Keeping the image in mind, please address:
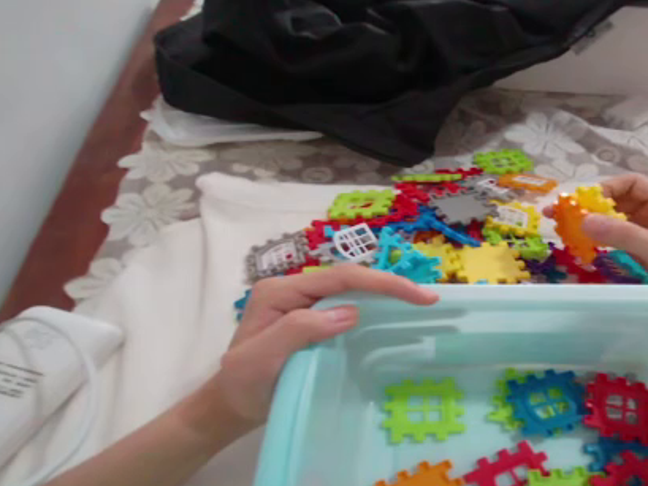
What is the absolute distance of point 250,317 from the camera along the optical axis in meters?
0.274

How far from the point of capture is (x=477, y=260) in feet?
1.168

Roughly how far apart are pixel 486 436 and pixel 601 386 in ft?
0.295

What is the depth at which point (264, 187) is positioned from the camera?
18.57 inches

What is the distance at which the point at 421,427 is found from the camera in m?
0.315

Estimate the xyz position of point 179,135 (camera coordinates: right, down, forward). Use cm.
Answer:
(-13.8, -14.5, 59.4)

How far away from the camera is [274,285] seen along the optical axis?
274 mm

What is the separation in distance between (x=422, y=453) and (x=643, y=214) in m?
0.255

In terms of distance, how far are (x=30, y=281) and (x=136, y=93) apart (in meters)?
0.332

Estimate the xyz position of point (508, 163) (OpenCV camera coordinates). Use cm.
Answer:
(18.4, -10.7, 48.5)

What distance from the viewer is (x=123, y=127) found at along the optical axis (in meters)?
0.627

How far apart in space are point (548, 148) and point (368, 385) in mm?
371

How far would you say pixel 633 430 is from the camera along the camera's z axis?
27.4 cm

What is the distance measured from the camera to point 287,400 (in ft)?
0.760

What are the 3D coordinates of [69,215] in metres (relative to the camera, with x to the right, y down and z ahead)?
(-0.215, -0.030, 0.538)

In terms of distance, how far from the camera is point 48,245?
1.691 feet

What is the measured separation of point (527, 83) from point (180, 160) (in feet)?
1.340
